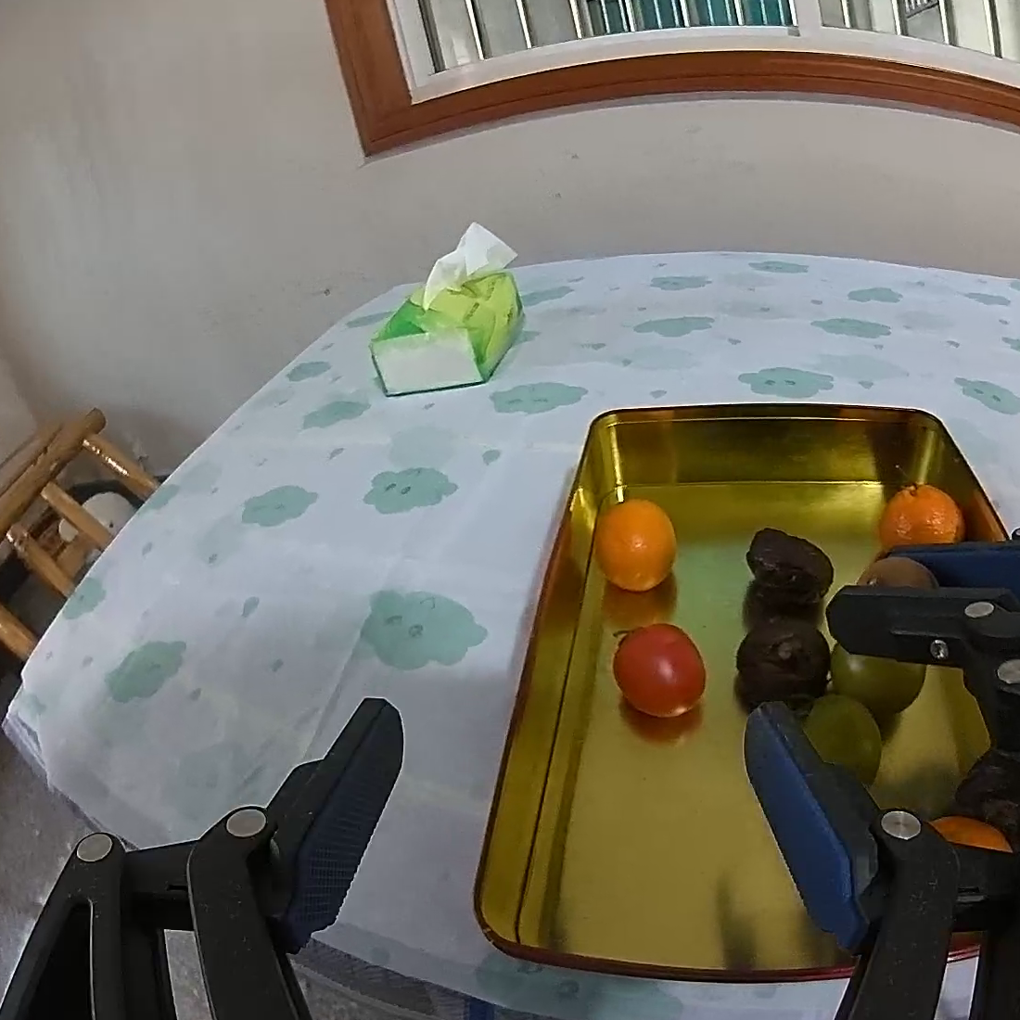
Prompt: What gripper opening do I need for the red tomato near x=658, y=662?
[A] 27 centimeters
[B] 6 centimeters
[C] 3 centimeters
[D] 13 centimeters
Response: [C] 3 centimeters

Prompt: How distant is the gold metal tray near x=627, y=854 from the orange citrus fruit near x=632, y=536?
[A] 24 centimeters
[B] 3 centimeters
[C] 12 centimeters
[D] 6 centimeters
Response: [C] 12 centimeters

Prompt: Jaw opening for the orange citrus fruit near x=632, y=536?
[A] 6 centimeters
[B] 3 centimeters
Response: [B] 3 centimeters

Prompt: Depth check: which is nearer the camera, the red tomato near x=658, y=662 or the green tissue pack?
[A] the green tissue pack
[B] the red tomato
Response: [B] the red tomato

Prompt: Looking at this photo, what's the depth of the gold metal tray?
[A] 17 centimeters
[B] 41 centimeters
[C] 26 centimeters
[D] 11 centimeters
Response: [A] 17 centimeters

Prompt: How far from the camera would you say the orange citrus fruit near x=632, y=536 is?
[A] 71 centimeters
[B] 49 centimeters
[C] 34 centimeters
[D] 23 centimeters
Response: [D] 23 centimeters

